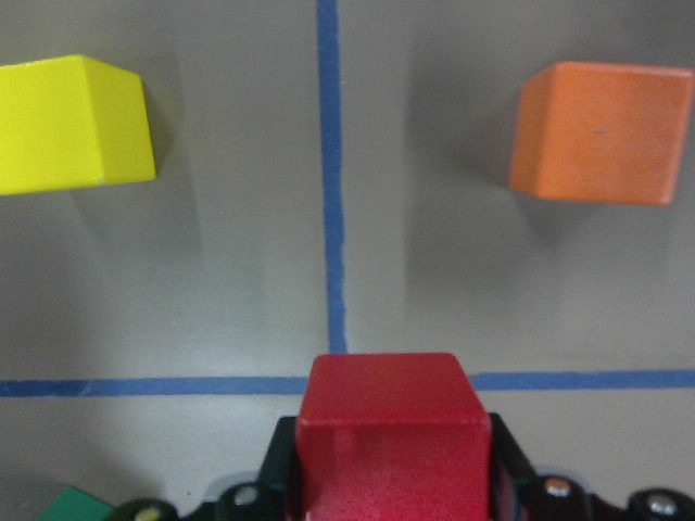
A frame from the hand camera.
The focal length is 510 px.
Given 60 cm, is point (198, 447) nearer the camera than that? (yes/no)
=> Yes.
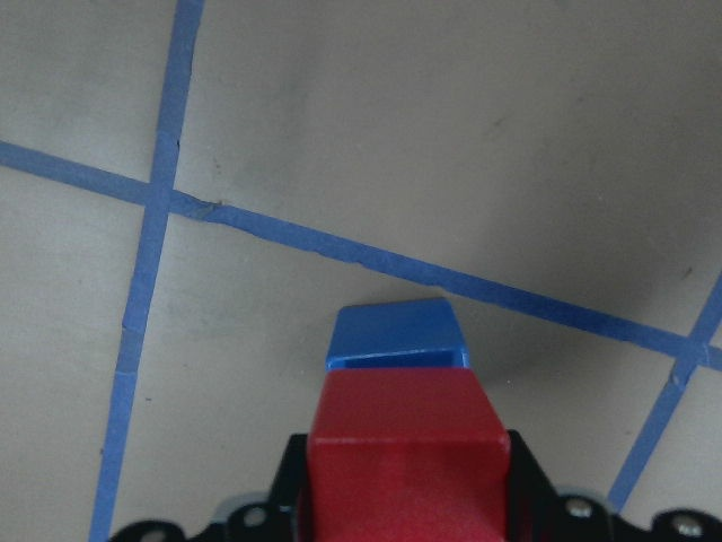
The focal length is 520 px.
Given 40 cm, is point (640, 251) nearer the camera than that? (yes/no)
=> Yes.
